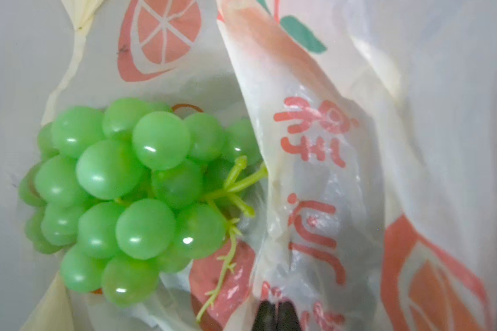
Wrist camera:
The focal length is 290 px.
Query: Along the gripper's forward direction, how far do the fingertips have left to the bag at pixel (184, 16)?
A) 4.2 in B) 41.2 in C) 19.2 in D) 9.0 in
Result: A
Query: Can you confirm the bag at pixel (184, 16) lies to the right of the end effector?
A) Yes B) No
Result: B
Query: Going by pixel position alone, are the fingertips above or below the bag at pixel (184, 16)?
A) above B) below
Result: B
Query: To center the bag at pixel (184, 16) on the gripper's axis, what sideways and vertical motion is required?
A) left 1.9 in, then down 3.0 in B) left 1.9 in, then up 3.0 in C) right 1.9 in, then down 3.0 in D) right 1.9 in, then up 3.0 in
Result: B
